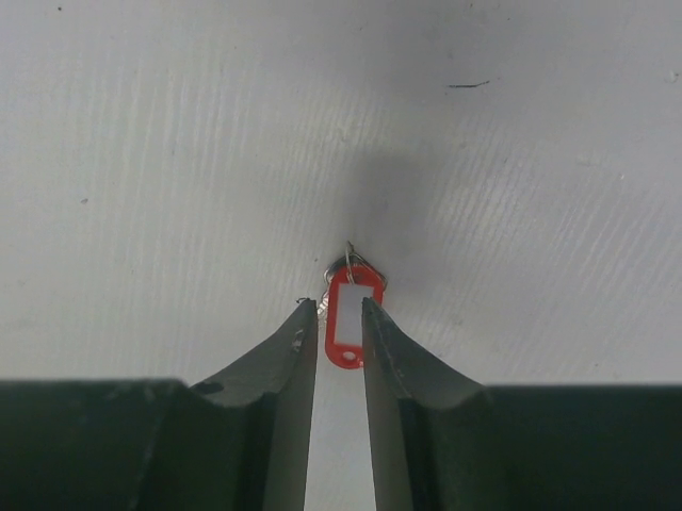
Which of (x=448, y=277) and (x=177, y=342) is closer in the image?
(x=448, y=277)

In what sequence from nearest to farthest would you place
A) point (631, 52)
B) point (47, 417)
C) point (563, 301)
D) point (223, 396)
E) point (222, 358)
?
1. point (47, 417)
2. point (223, 396)
3. point (631, 52)
4. point (563, 301)
5. point (222, 358)

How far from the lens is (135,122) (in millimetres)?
165

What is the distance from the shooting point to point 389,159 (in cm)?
15.8

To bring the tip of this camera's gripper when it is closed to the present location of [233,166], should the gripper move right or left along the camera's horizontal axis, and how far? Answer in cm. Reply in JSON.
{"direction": "left", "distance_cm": 4.2}

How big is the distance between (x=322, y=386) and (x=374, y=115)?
0.121m

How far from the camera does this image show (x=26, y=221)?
0.606 ft

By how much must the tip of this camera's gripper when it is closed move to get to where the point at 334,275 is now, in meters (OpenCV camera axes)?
(-0.002, -0.012, 0.023)

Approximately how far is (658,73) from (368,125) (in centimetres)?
10.0

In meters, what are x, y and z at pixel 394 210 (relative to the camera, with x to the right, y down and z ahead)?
(0.021, -0.020, 0.164)

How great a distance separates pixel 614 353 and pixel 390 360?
13.2cm

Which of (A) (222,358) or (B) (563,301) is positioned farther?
(A) (222,358)

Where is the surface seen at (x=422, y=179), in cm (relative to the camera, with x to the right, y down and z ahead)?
(3.1, -3.1, 15.9)

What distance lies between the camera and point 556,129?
0.149 metres

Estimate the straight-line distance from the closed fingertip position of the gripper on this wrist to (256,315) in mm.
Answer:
51

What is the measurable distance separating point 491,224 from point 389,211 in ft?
0.131

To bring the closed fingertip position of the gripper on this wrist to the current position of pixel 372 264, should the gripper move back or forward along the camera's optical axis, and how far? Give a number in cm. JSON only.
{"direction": "forward", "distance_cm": 2.2}

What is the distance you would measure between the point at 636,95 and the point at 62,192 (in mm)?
228

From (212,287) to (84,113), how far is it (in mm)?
87

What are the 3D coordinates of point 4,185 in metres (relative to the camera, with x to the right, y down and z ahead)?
(-0.148, -0.033, 0.181)

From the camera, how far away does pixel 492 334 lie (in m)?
0.175

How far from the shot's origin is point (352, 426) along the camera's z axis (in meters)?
0.197

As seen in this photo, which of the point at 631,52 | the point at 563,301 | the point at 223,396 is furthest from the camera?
the point at 563,301

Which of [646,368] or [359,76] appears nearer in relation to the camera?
[359,76]

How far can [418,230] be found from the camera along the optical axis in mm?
165

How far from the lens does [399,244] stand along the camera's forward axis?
168 mm

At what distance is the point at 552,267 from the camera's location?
164 millimetres
